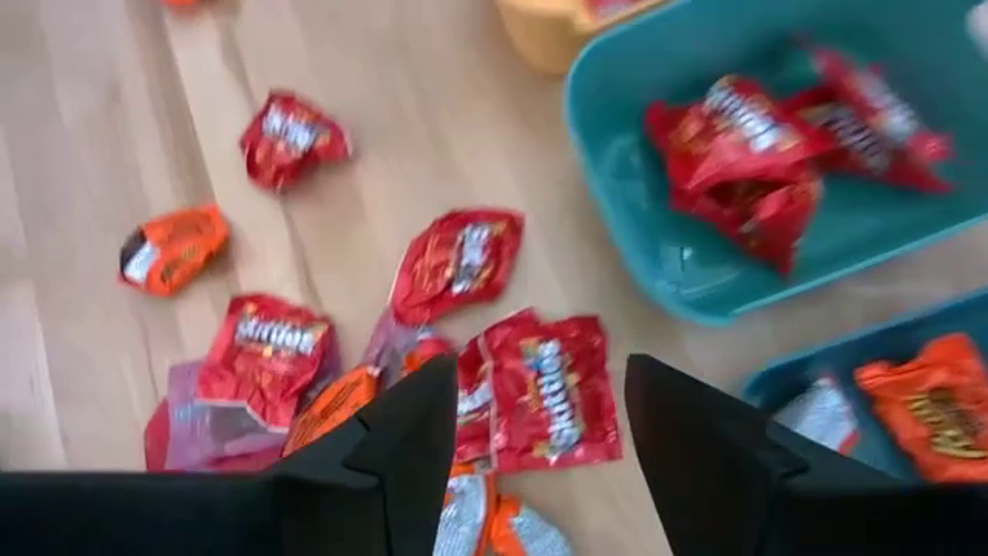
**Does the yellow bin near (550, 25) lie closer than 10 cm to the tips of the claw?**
No

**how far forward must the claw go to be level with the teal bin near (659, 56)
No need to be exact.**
Looks like 0.18 m.

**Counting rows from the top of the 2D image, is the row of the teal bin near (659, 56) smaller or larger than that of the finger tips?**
The row number is smaller for the teal bin near (659, 56).

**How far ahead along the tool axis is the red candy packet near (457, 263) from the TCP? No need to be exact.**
Something like 0.17 m.

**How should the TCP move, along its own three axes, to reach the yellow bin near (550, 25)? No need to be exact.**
It's 0.02 m right, 0.09 m up and 0.19 m forward in the gripper's frame.

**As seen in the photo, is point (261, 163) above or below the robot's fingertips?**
Point (261, 163) appears above the robot's fingertips in the photo.

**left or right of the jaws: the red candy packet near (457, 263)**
Left, that's it.

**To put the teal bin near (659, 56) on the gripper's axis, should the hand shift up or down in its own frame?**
In the tool frame, pointing straight at the teal bin near (659, 56) requires the gripper to move up.

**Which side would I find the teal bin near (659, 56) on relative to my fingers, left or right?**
I'm going with right.

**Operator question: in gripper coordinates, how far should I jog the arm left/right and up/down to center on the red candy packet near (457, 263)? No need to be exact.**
Move 0.03 m left and 0.04 m down.

